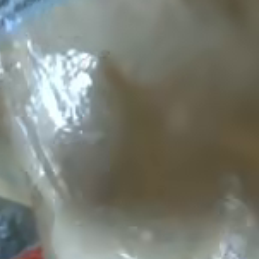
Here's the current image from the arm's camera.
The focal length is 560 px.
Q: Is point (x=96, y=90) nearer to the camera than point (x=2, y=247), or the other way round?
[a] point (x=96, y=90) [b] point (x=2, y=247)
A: a
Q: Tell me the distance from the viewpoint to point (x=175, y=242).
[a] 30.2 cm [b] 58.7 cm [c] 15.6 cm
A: c
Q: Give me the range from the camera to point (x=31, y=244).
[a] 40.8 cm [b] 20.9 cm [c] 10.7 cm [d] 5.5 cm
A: b
